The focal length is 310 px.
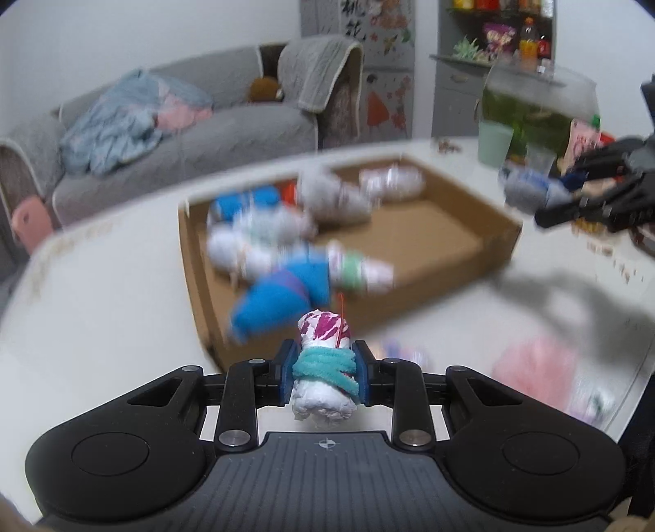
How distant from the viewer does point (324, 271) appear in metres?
0.25

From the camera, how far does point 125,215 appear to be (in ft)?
1.41

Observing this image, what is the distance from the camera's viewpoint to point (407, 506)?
0.04m

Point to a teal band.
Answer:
(324, 368)

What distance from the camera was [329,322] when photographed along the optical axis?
14.9 centimetres

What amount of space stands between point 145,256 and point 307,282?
240mm

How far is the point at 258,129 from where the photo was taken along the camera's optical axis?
1.09 m

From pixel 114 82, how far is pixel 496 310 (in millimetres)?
1831

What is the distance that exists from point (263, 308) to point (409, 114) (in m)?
1.76

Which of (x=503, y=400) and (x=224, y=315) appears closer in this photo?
(x=503, y=400)

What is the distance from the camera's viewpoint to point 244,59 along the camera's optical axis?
4.278 ft

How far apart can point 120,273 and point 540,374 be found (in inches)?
16.83

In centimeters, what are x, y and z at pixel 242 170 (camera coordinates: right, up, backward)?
(-15.3, 19.3, -51.7)

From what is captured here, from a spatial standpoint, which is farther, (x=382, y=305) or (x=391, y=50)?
(x=391, y=50)

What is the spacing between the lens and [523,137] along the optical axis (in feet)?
1.66

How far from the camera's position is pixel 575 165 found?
0.653 feet

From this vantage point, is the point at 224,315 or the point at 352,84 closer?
the point at 224,315

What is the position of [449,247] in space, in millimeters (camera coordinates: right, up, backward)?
(135, 33, -322)
